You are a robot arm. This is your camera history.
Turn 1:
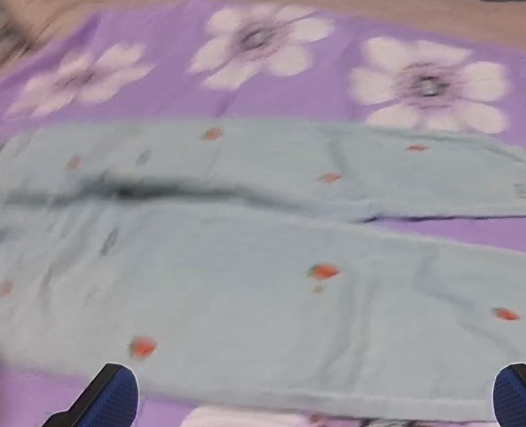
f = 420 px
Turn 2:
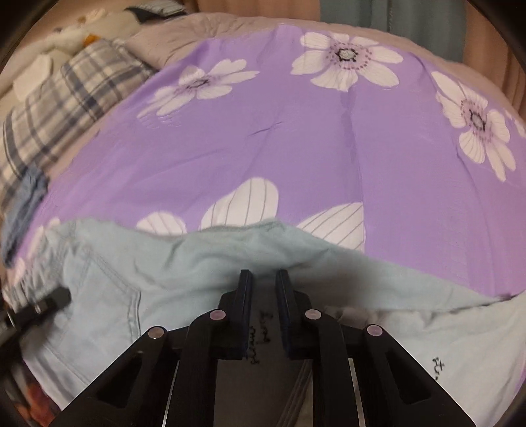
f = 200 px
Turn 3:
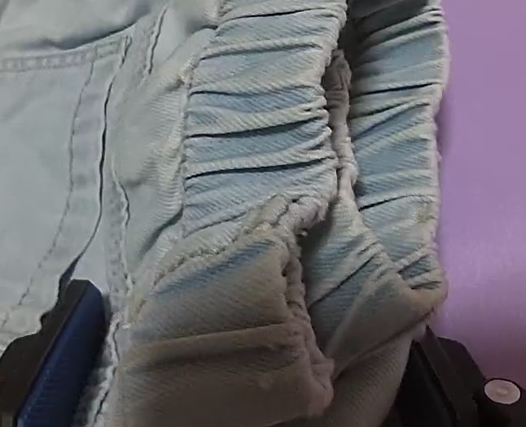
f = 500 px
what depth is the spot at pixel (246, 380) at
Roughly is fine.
8 cm

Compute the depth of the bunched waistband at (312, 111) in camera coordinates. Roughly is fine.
9 cm

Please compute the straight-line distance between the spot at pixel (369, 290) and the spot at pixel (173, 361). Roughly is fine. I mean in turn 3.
4 cm

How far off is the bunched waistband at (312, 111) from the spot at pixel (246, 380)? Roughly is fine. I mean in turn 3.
5 cm

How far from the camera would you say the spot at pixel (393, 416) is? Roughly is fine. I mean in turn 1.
22 cm

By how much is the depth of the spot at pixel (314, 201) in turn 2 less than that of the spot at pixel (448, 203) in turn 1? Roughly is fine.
24 cm

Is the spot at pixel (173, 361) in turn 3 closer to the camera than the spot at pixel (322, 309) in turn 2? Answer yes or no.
Yes

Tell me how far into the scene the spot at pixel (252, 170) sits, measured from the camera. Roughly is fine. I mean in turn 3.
9 cm

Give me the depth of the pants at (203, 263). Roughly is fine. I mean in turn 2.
12 cm

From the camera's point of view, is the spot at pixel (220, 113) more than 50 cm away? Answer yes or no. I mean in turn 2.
No

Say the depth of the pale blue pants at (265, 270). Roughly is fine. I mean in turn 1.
32 cm

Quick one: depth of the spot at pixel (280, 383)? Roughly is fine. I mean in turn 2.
8 cm

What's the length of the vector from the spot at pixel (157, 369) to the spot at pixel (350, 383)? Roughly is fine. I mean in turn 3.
4 cm

